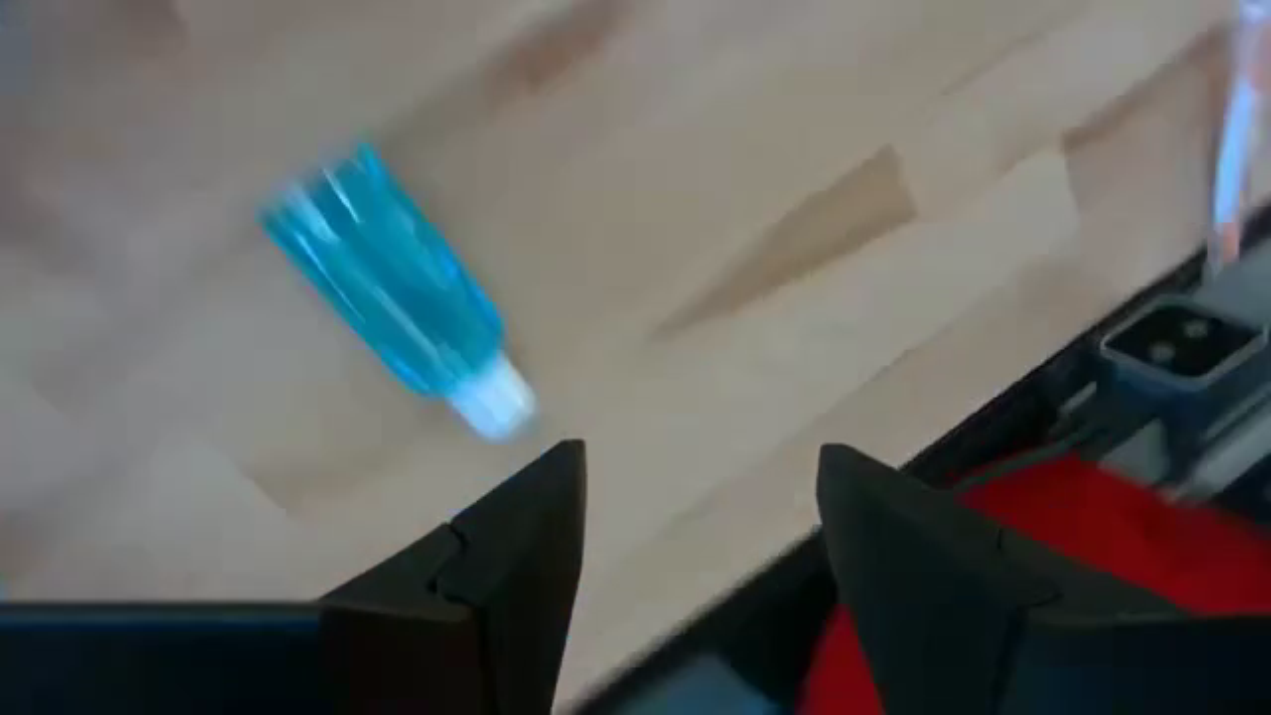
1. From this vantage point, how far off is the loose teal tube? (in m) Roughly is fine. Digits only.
0.19
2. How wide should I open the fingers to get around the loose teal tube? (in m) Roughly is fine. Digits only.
0.04
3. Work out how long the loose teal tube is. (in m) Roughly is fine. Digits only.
0.10
